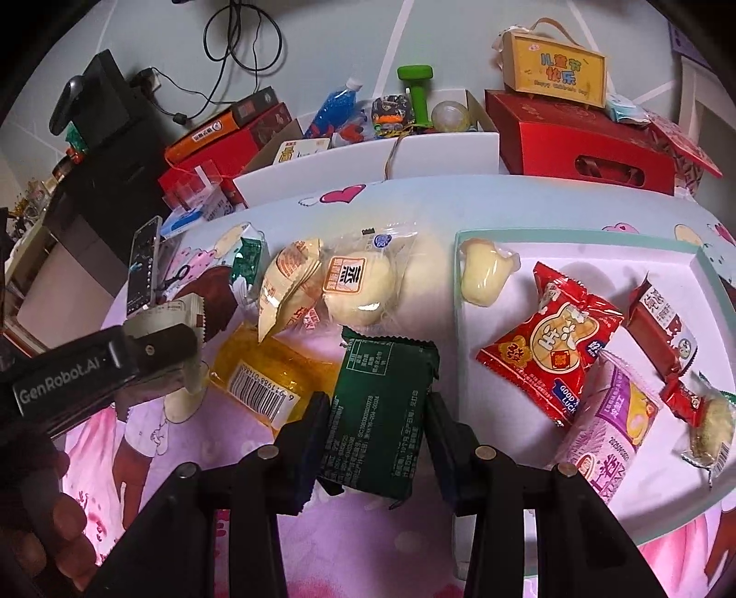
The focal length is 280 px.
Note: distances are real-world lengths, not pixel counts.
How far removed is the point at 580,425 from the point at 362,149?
37.8 centimetres

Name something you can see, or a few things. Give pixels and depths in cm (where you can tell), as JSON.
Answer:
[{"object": "purple packet", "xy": [607, 423], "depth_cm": 9.8}, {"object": "green-and-white packet", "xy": [246, 262], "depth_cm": 21.6}, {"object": "edge stand red boxes", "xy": [584, 138]}, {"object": "pale bun", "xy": [483, 276], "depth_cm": 18.0}, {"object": "dark green packet", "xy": [380, 407], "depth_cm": 11.0}, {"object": "clear-bagged bun", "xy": [359, 290]}]

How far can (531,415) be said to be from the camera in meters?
0.148

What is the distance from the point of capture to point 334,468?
0.327ft

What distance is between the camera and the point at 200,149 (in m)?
0.449

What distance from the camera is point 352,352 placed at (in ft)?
0.411

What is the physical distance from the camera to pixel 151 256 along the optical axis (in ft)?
1.074

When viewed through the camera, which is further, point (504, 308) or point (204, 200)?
point (204, 200)

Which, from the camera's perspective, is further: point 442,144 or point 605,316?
point 442,144

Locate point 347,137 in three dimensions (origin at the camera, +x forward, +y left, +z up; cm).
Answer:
(44.8, 4.8, 35.3)

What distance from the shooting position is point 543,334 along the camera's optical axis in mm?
135

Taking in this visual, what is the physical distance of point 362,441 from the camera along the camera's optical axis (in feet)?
0.342

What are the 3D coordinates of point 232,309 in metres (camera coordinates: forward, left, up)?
(0.263, 0.142, 0.016)

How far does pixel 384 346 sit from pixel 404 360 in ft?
0.038

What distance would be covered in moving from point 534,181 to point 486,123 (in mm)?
153

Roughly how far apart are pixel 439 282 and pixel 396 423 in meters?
0.143

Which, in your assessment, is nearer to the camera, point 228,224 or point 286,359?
point 286,359

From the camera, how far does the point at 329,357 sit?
0.676 ft
